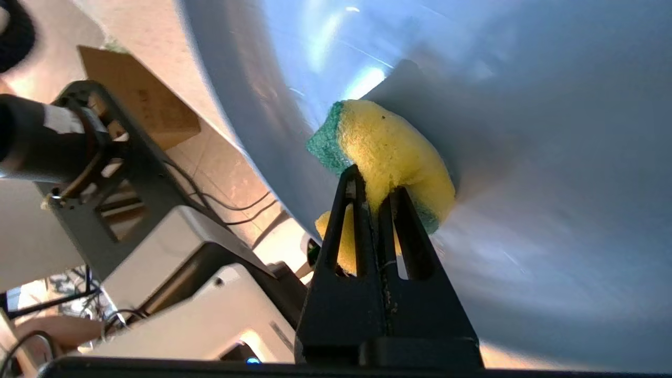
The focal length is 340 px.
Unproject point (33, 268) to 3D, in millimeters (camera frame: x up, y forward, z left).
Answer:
(-323, 1370, 1233)

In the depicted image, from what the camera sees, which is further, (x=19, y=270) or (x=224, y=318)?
(x=19, y=270)

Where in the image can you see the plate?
(525, 157)

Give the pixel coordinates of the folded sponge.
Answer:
[393, 153]

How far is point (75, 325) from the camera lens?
5.008 ft

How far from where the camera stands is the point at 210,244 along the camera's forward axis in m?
0.359

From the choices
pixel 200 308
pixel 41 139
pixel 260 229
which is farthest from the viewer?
pixel 260 229

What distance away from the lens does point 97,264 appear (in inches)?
15.24

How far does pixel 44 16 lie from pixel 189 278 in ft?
7.637

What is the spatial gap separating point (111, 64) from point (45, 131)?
110.3cm

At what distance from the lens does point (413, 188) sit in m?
0.128

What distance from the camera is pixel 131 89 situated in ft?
4.232

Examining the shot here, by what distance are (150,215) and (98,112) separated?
15.0 centimetres

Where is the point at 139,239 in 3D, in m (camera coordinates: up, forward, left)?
(-0.057, 0.380, 0.222)

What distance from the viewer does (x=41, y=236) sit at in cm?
142.3

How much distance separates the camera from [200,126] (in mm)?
1571

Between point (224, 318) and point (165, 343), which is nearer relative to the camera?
point (165, 343)

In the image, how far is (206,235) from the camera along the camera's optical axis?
361 mm

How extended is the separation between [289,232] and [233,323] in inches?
31.71
